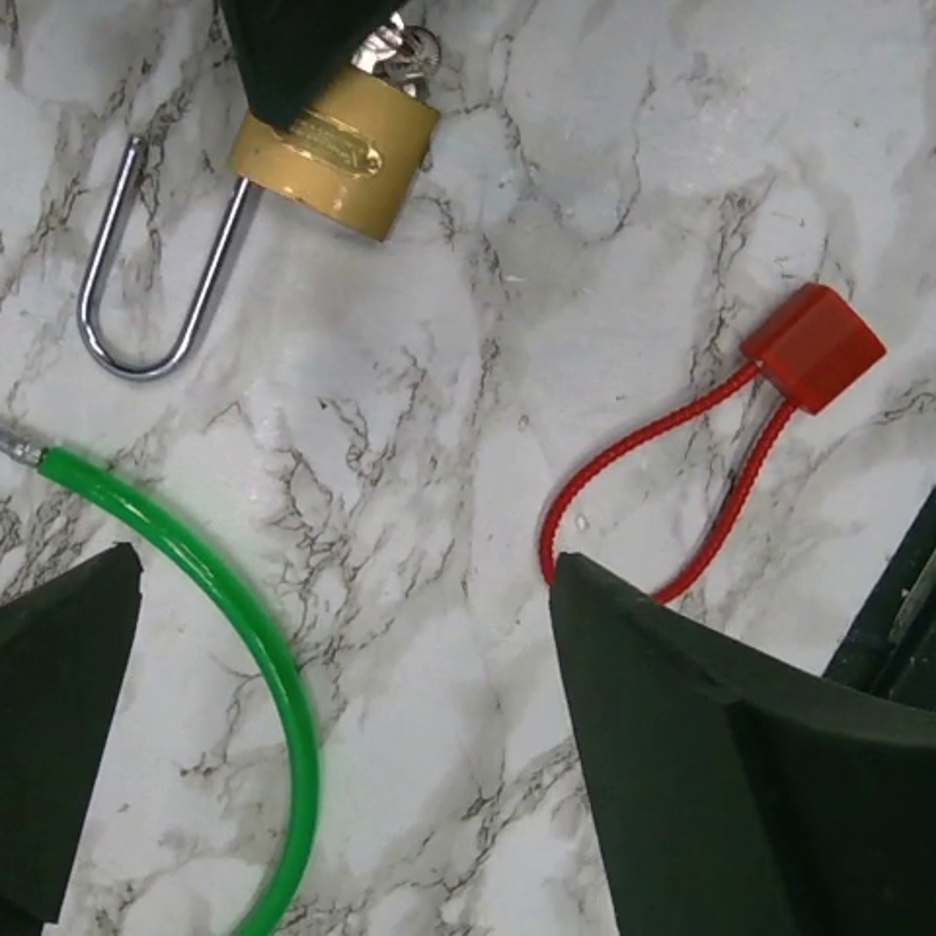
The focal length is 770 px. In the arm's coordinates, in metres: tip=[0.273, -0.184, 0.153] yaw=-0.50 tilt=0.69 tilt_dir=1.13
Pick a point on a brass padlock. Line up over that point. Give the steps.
Brass padlock: at (348, 160)
Going straight down, the gripper lands at: (379, 459)
Offset right in the picture ≈ -0.008 m
Offset up in the picture ≈ 0.100 m
Picture right, in the arm's axes = (cos(yaw), sin(yaw)) = (cos(-0.50), sin(-0.50)) = (0.878, -0.479)
Picture up, in the arm's axes = (-sin(yaw), cos(yaw)) = (0.479, 0.878)
Move = offset right × picture right + offset up × picture up = -0.008 × (0.878, -0.479) + 0.100 × (0.479, 0.878) = (0.041, 0.092) m
Goal = tip + move = (0.273, -0.184) + (0.041, 0.092) = (0.314, -0.092) m
Length of the move = √(0.041² + 0.092²) = 0.101 m
Lined up before moving (within 0.02 m)? 0.101 ≥ 0.02, so no
